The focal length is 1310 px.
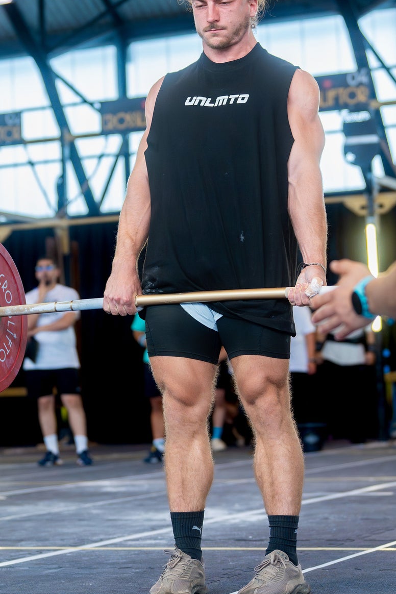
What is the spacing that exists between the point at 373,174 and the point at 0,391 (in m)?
6.80

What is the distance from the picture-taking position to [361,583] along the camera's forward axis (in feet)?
10.4

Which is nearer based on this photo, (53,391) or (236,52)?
(236,52)

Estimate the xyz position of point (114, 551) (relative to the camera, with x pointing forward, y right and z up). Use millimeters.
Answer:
(3930, -250, -754)

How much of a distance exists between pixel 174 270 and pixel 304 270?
36 cm

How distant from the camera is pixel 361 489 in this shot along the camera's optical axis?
603cm

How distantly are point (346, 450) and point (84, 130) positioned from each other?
22.8 ft

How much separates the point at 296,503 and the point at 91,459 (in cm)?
637

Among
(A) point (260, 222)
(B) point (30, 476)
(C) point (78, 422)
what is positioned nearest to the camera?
(A) point (260, 222)

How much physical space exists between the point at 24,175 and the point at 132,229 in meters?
12.9

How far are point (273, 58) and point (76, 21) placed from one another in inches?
509

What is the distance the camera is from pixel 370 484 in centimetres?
636

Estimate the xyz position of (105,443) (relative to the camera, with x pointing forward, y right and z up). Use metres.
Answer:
(12.96, -0.91, -1.44)

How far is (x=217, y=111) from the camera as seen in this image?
3.14 metres

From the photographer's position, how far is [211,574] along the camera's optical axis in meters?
3.40

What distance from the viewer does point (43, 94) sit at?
16.2 m

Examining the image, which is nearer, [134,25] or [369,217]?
[369,217]

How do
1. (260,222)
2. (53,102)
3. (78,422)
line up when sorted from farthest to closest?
(53,102) → (78,422) → (260,222)

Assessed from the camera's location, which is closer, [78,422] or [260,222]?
[260,222]

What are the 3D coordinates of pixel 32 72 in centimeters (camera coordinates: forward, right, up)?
(1612, -206, 281)

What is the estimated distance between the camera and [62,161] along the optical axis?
12.2m

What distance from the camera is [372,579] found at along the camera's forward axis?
10.6 feet

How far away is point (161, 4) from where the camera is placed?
1548cm
